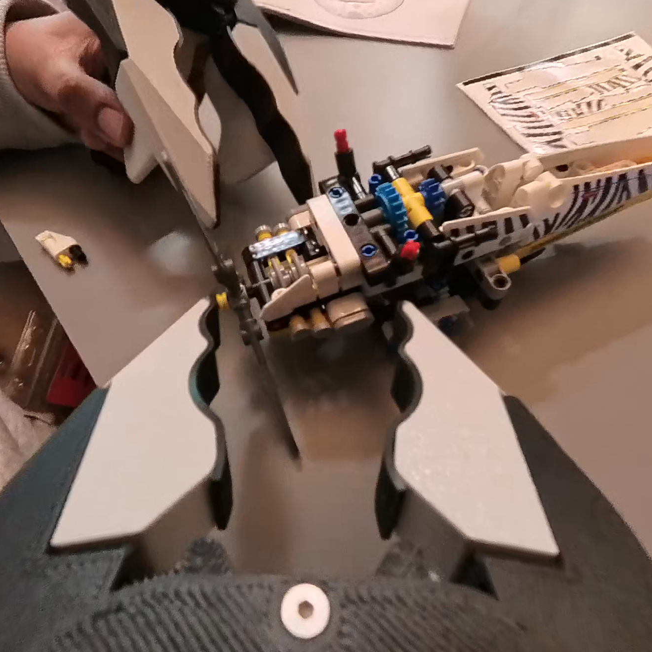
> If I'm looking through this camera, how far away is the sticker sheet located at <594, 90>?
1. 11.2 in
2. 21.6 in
1.
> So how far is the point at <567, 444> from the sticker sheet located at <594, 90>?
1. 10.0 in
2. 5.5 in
1.
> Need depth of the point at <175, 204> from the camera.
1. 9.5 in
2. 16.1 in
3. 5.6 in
1.
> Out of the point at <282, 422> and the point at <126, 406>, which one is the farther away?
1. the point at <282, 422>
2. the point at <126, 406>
1.
